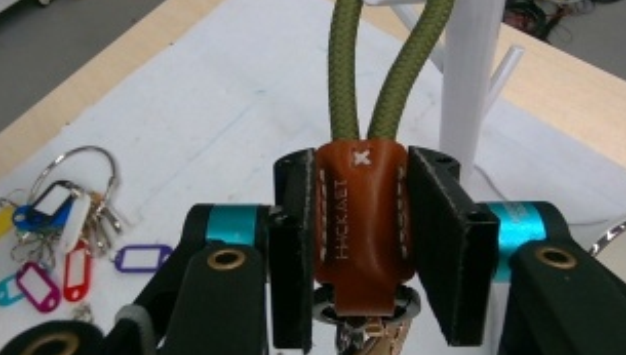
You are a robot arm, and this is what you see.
- the brown leather key fob z distance from camera (centimetres): 8.8
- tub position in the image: not in this picture
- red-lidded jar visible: no
